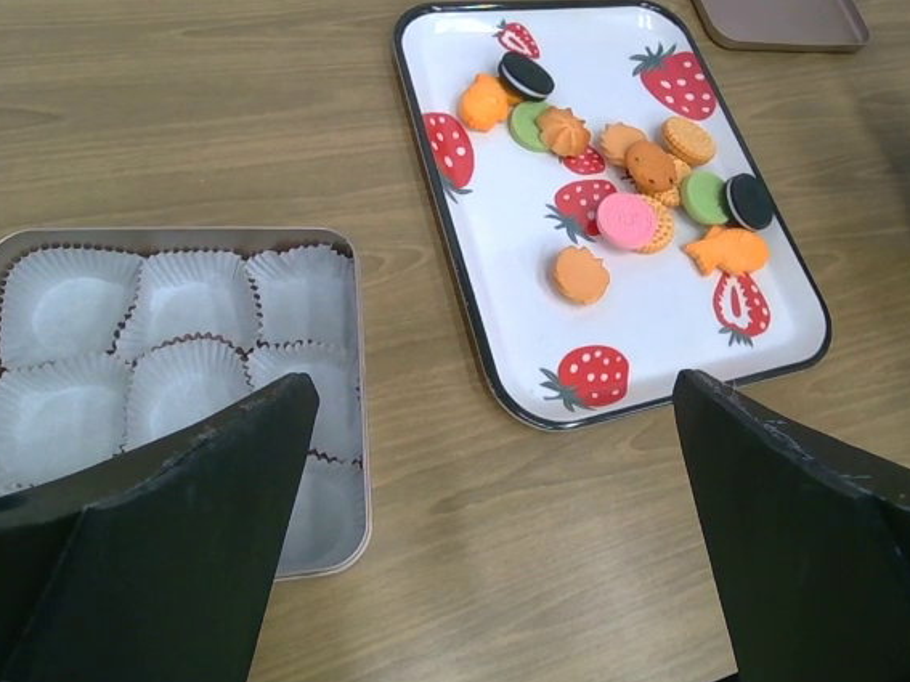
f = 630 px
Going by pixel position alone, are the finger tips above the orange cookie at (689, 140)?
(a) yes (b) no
b
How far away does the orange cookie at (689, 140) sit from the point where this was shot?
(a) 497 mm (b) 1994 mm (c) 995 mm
a
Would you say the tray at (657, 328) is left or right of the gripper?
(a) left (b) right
b
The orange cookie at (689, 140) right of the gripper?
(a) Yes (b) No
a
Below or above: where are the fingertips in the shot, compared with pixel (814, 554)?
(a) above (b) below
a
